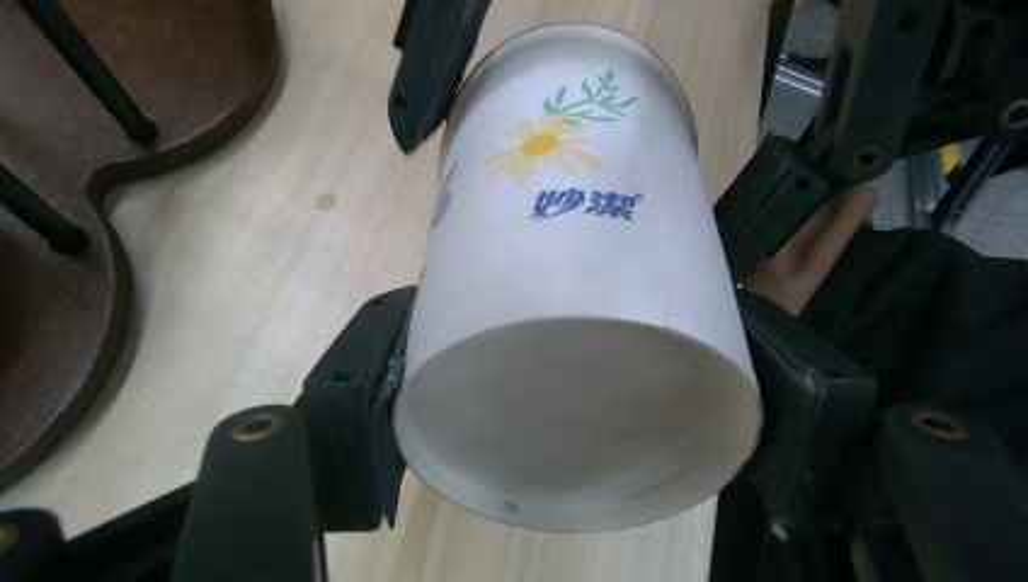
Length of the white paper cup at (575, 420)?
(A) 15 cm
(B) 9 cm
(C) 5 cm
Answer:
B
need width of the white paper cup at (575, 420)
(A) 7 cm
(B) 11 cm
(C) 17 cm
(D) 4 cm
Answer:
D
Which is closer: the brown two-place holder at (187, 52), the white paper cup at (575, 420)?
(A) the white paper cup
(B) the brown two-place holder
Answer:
A
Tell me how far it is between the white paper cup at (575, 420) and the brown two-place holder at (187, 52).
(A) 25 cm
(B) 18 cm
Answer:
B
